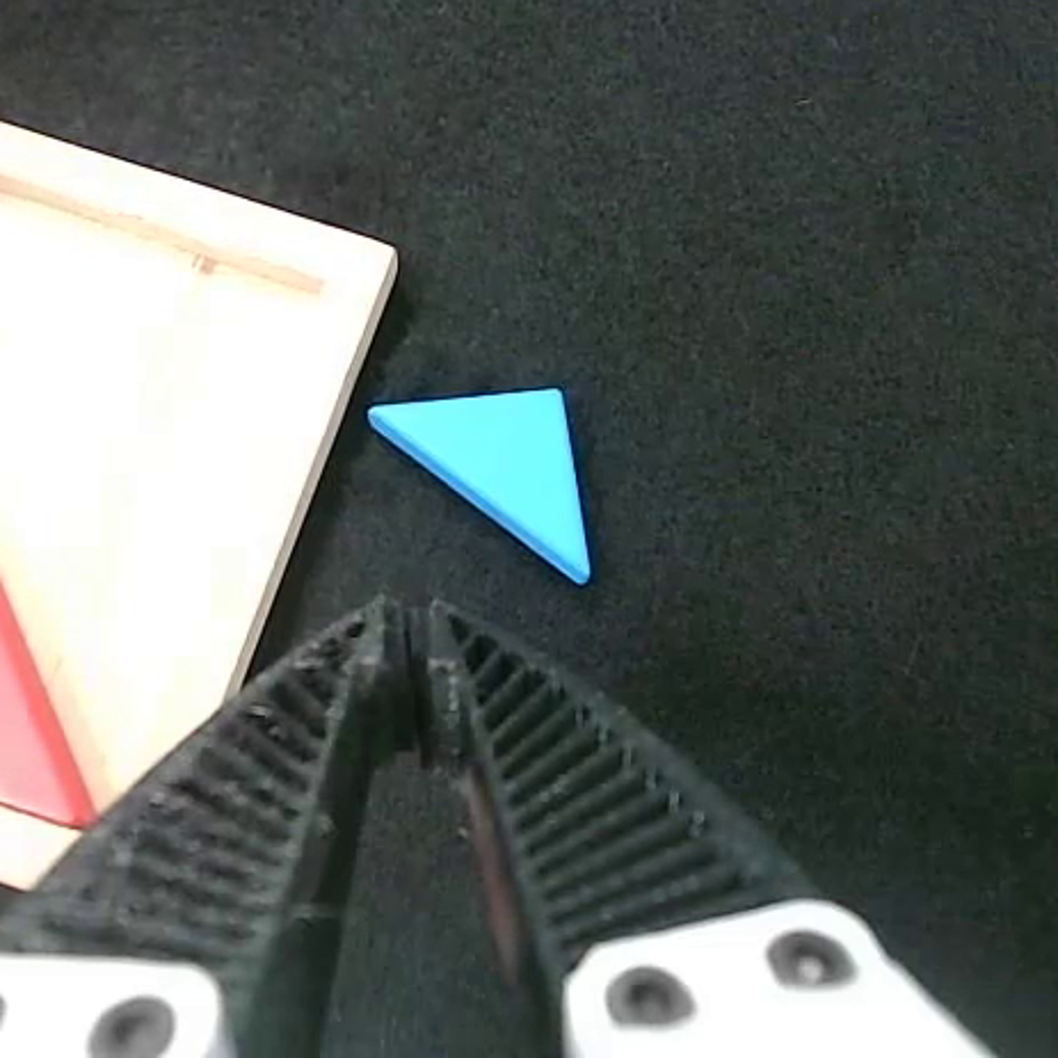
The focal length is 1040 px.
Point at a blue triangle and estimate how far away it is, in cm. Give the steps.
Location: (499, 451)
Edges: (471, 504), (557, 391)
Span in pixels = sqrt((557 - 471)^2 + (504 - 391)^2) = 142 px
True span: about 2.5 cm
Depth = focal length * true span / span in pixels = 1040 * 2.5 / 142 = 18.3 cm
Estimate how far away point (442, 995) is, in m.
0.161
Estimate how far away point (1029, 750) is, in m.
0.177
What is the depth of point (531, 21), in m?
0.212
